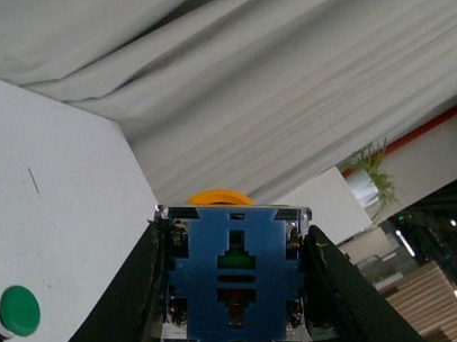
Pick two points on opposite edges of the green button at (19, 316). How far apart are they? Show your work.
Physical size ≈ 3.5 cm
Edge pixels: (19, 286), (19, 335)
Size in the image = 335 - 286 = 49 px
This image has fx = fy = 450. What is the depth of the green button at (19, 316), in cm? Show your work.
Distance from the camera = focal length × physical size / size in the image = 450 × 3.5 / 49 = 32.1 cm
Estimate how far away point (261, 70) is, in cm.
94.3
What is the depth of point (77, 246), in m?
0.581
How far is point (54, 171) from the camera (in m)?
0.633
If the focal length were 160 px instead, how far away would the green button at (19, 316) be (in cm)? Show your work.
Distance from the camera = focal length × physical size / size in the image = 160 × 3.5 / 49 = 11.4 cm
